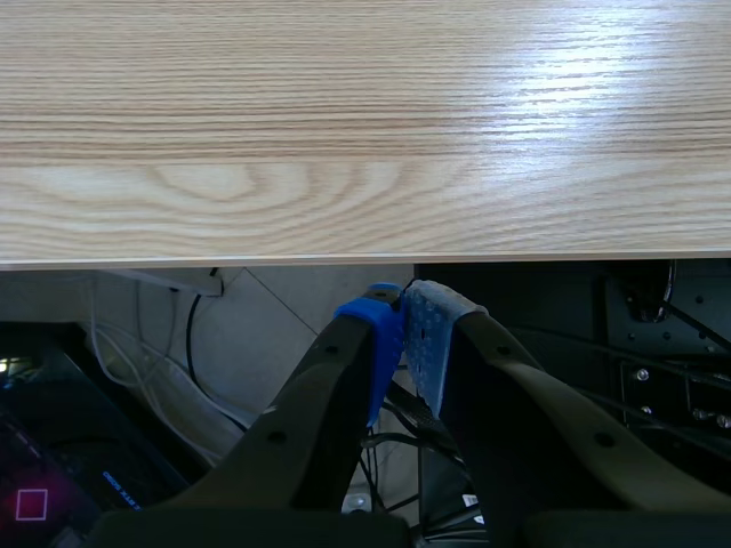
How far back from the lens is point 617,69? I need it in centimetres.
It's about 16 centimetres away.
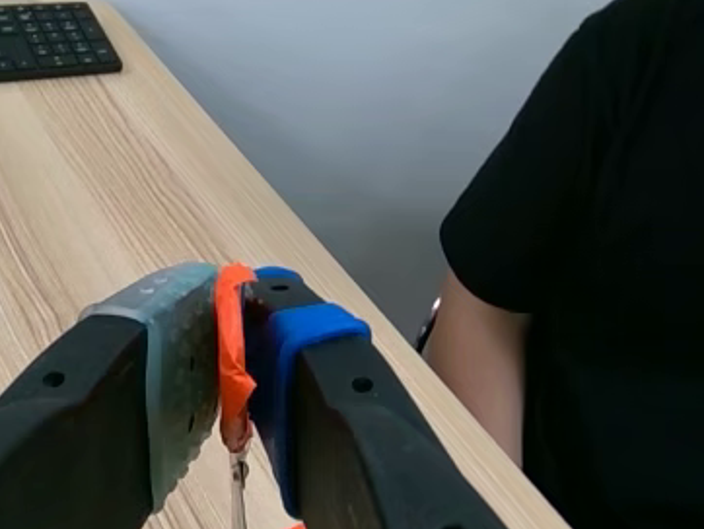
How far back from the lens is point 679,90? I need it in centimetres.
It's about 51 centimetres away.
